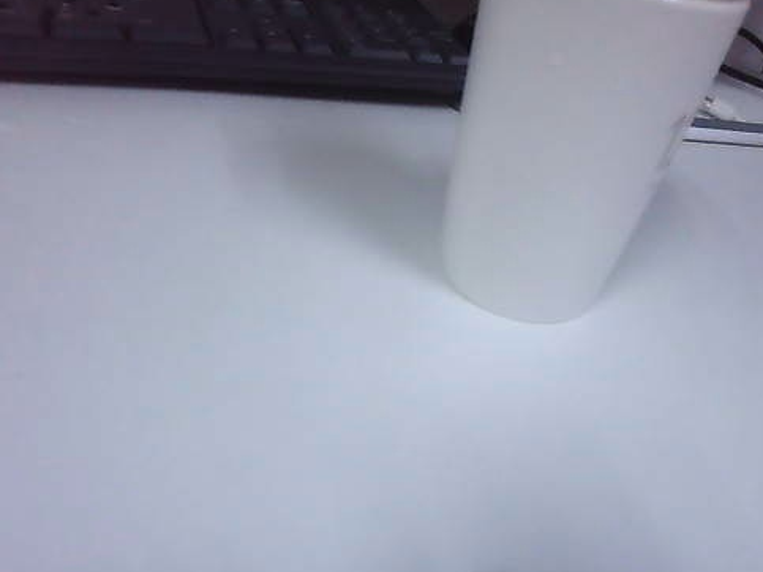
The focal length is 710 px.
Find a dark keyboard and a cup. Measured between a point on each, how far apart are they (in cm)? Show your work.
Dark keyboard: pixel (174, 26), depth ≈ 35.6 cm
Cup: pixel (578, 136), depth ≈ 22.0 cm
Offset in the image plane ≈ 20.0 cm
Depth offset = 35.6 - 22.0 = 13.6 cm
Distance = √(offset in the image plane² + depth offset²) = √(20.0² + 13.6²) = 24.2 cm
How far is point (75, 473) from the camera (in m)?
0.181
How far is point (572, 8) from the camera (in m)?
0.198
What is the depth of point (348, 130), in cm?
36.6
